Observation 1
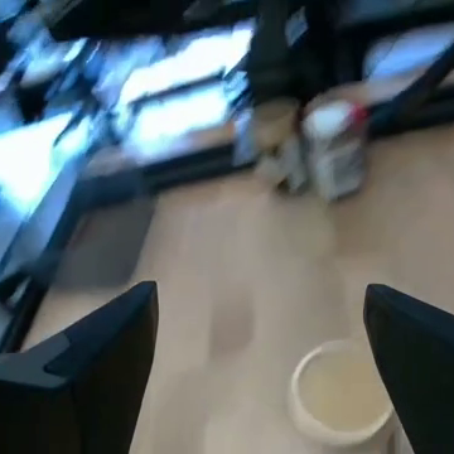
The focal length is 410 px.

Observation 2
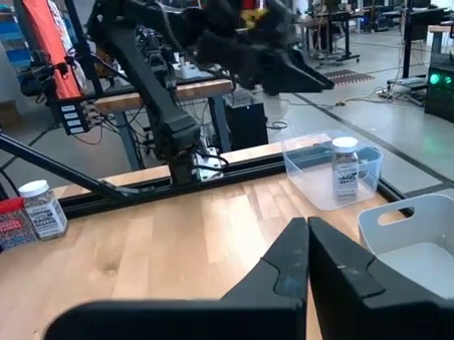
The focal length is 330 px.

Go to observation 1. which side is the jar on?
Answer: Right
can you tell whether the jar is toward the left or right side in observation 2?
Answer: Left
